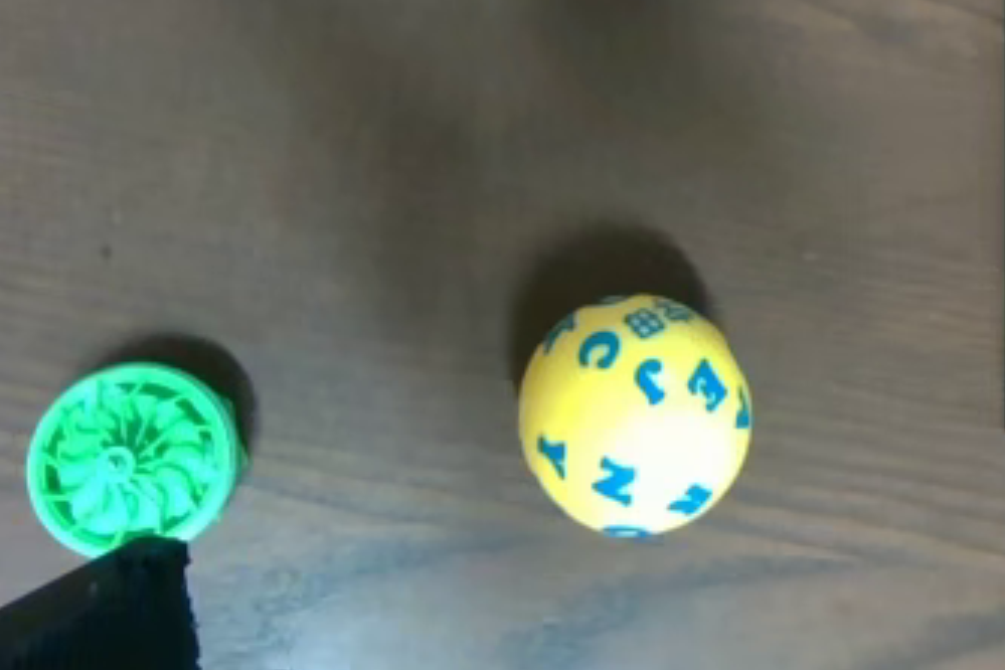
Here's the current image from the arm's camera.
### Going left to right through the image, is the yellow ball the first of the yellow ball and the green disc you would count?
No

### An arrow in the image starts at the green disc and ends at the yellow ball. Ignoring vertical movement, which way does it point, left or right?
Right

